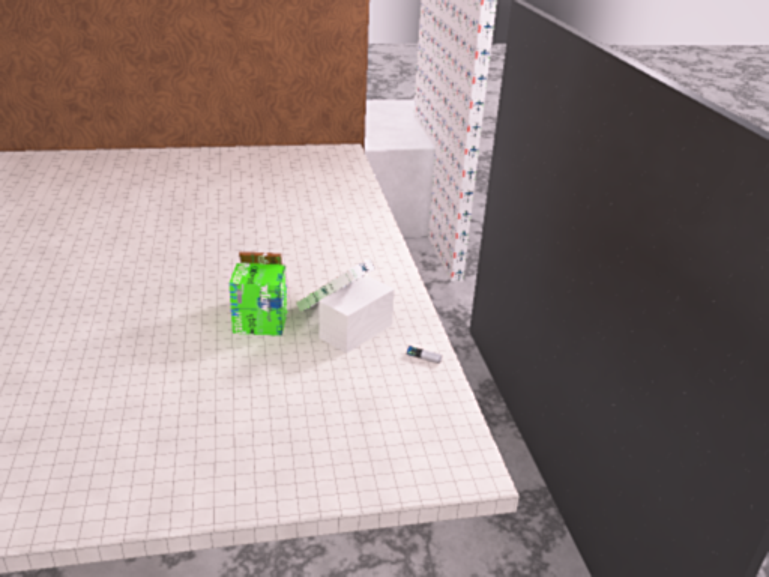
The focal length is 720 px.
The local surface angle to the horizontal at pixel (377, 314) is 90 deg.
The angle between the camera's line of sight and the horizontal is 31 deg.
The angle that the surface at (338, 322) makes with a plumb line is 0 deg.
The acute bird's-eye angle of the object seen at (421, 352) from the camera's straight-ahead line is 68 deg.
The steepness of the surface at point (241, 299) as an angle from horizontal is 90 deg.
